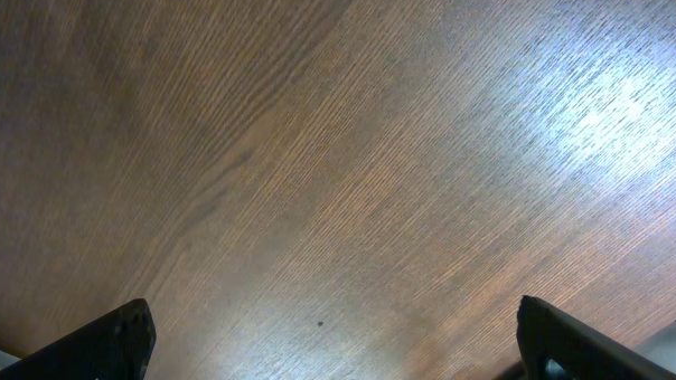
**Question:** Is the spot at pixel <641, 278> nearer the camera than the spot at pixel <194, 110>, or is it the reverse?
(A) the spot at pixel <641, 278> (B) the spot at pixel <194, 110>
**Answer:** (B) the spot at pixel <194, 110>

**Question:** Judging from the image, how far is the spot at pixel <641, 278> from the spot at pixel <128, 190>?
(A) 420 millimeters (B) 904 millimeters (C) 1950 millimeters
**Answer:** (A) 420 millimeters

**Question:** Tell me the distance from the camera to the spot at pixel <73, 64>.
(A) 235 millimeters (B) 705 millimeters (C) 407 millimeters
**Answer:** (A) 235 millimeters

